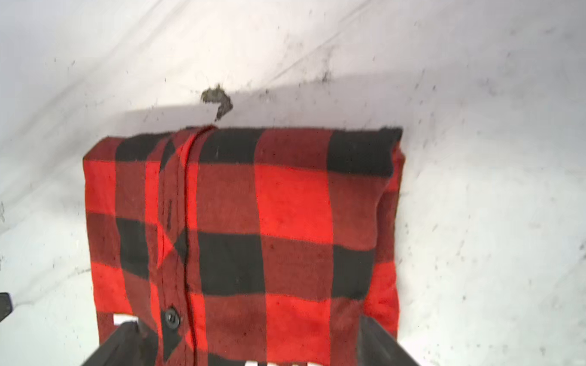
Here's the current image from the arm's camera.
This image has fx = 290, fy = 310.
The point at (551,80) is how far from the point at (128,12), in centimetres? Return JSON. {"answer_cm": 32.3}
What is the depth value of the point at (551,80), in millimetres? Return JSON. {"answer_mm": 175}
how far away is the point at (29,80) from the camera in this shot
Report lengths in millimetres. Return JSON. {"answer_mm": 306}
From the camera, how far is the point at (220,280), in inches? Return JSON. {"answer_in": 7.4}
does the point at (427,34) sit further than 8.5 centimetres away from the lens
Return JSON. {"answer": true}
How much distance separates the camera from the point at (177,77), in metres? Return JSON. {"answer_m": 0.242}
